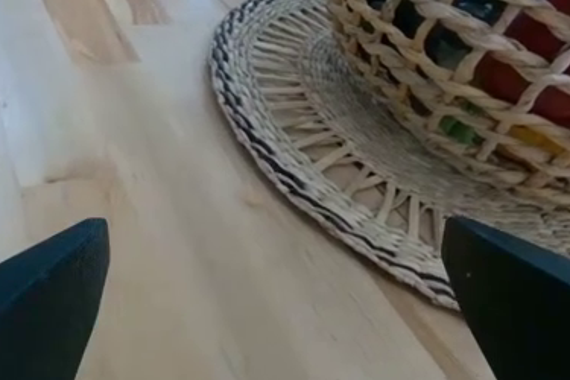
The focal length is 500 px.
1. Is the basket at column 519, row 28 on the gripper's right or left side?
right
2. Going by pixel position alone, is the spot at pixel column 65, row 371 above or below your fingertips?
below
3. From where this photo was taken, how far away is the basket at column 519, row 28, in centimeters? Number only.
20.3
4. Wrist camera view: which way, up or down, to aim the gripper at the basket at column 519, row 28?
up
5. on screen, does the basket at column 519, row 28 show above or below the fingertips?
above
